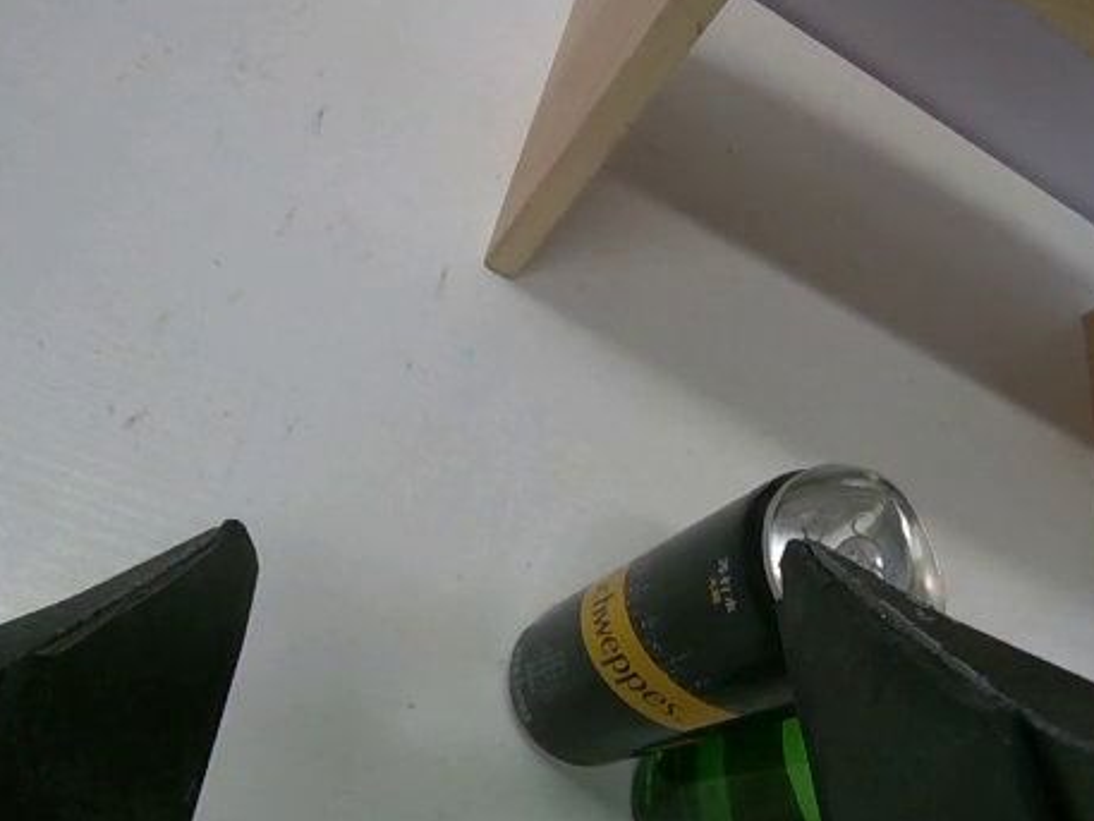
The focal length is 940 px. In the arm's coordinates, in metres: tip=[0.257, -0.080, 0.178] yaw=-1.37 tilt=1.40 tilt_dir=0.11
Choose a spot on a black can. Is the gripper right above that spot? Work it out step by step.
Black can: pixel (709, 621)
Where the gripper would land: (271, 739)
Gap right in the picture ≈ 0.073 m
Gap up in the picture ≈ 0.015 m
Picture right, in the arm's axes = (cos(yaw), sin(yaw)) = (cos(-1.37), sin(-1.37)) = (0.199, -0.980)
Picture up, in the arm's axes = (-sin(yaw), cos(yaw)) = (0.980, 0.199)
Move = gap right × picture right + gap up × picture up = 0.073 × (0.199, -0.980) + 0.015 × (0.980, 0.199) = (0.029, -0.069) m
New position = tip + move = (0.257, -0.080) + (0.029, -0.069) = (0.286, -0.149) m
Length of the move = √(0.029² + (-0.069)²) = 0.075 m
Lined up (within 0.02 m)? 0.075 ≥ 0.02, so no
